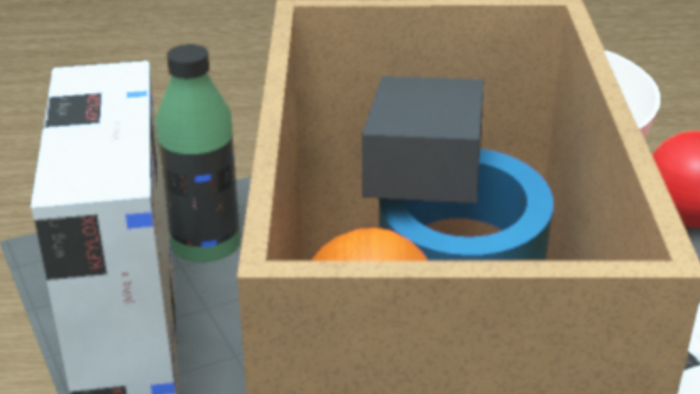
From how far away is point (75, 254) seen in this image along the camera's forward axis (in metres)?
0.593

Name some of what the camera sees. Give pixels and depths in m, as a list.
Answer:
- box [423,139]: 0.608 m
- bottle [196,159]: 0.777 m

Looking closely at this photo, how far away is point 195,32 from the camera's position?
8.716 ft

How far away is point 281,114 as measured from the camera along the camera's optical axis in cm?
57.5

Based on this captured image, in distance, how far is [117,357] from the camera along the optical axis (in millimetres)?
638

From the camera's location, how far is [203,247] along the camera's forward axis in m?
0.821

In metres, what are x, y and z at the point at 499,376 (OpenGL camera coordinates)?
(0.068, -0.082, -0.486)

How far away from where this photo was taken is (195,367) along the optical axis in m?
0.728

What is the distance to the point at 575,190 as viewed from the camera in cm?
66.5

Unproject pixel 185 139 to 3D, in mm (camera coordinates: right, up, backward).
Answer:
(-120, 42, -768)

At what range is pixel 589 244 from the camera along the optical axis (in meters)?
0.627
